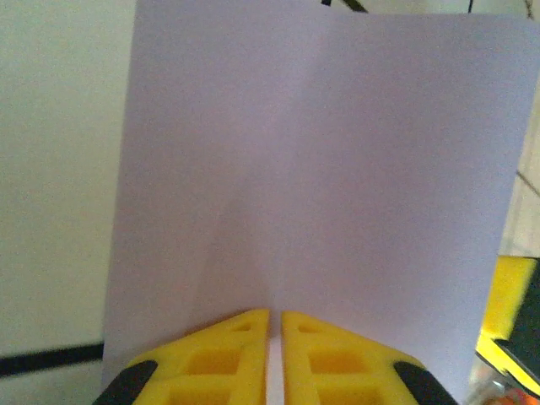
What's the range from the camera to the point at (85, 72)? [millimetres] 57mm
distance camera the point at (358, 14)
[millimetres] 102mm
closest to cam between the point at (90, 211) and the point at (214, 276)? the point at (90, 211)
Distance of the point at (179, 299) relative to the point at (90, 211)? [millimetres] 28mm
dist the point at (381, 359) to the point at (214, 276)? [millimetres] 41mm
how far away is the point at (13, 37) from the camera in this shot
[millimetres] 50mm
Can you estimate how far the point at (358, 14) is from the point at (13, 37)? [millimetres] 91mm
